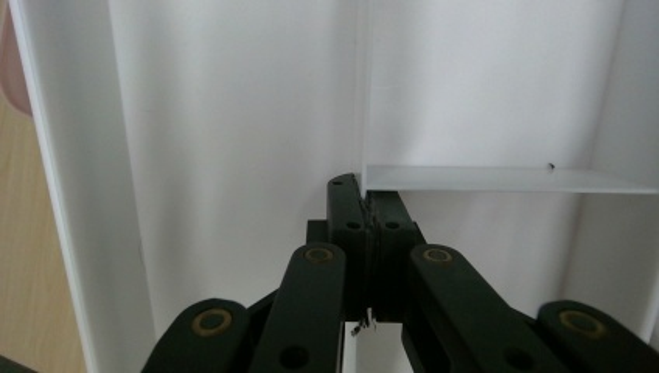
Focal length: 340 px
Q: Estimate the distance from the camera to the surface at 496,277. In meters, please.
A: 0.172 m.
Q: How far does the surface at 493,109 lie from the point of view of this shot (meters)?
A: 0.142 m.
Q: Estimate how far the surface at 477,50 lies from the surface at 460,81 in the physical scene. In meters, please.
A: 0.013 m.
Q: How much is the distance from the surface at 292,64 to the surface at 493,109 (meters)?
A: 0.086 m.
